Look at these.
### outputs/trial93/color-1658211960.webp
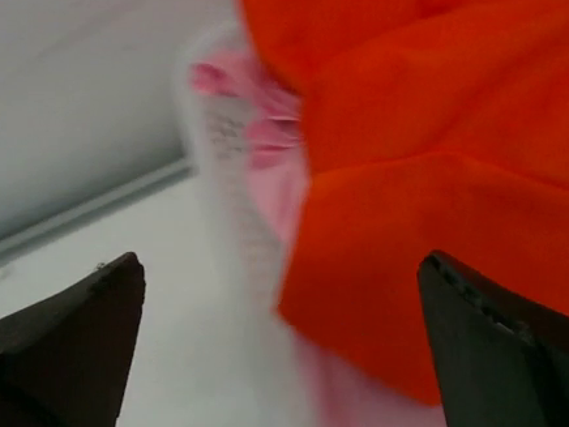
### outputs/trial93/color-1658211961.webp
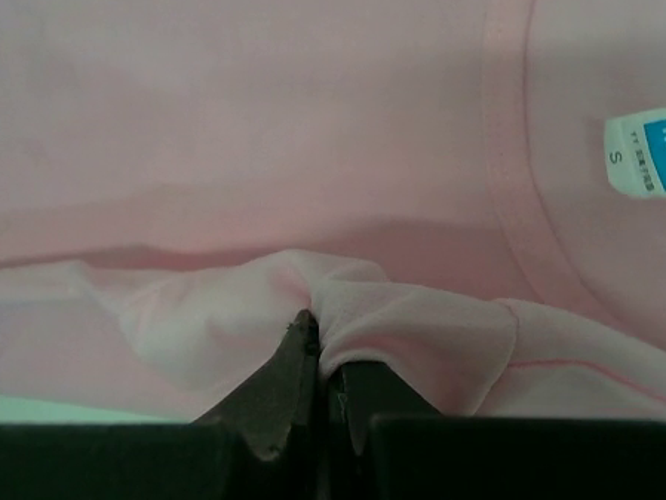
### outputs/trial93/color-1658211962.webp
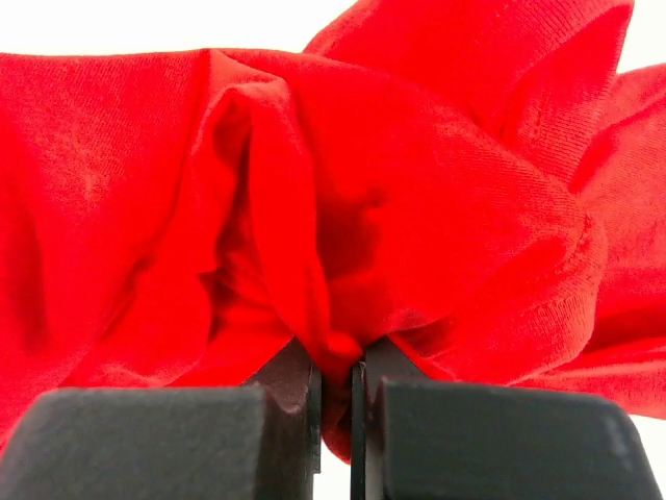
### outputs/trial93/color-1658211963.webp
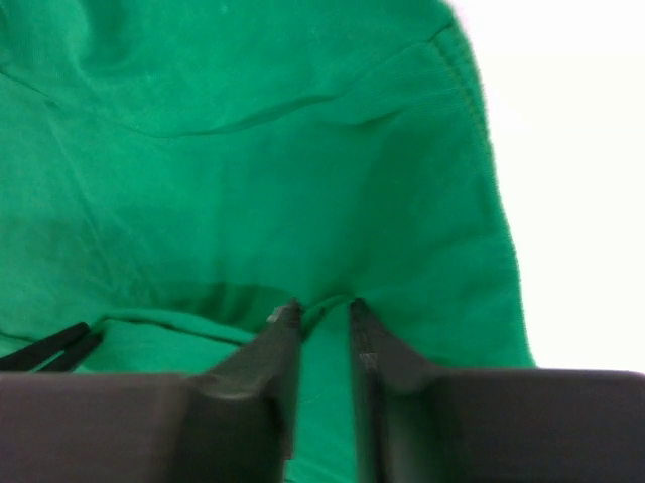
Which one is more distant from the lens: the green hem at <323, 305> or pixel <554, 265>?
the green hem at <323, 305>
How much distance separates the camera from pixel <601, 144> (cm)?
11.4cm
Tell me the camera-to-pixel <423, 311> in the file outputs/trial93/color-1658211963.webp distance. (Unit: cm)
15.5cm
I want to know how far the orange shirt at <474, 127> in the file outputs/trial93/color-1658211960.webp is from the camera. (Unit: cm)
25.3cm
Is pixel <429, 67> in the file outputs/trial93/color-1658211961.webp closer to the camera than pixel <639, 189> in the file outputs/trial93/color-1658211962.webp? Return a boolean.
false
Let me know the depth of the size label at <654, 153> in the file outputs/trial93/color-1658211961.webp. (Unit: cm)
17.4cm
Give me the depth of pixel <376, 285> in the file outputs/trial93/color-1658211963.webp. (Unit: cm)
15.9cm
